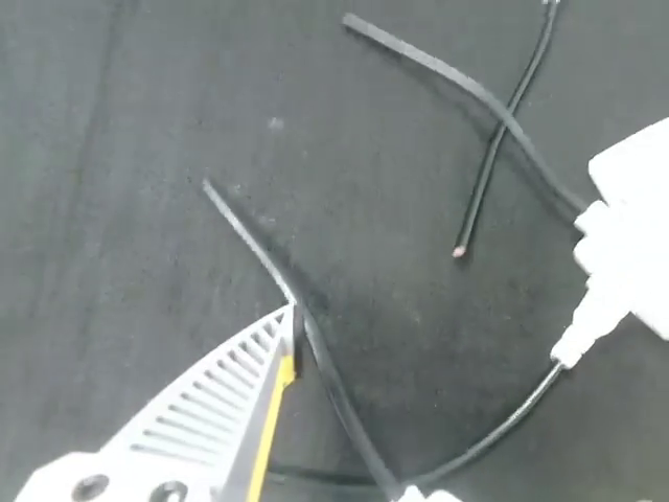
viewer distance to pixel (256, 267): 174 millimetres
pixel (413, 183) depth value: 189 millimetres
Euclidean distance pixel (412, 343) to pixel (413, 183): 63 millimetres
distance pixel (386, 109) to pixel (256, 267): 85 millimetres
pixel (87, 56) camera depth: 191 millimetres
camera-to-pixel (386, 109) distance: 197 millimetres
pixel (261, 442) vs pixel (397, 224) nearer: Pixel (261, 442)
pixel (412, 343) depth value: 172 millimetres
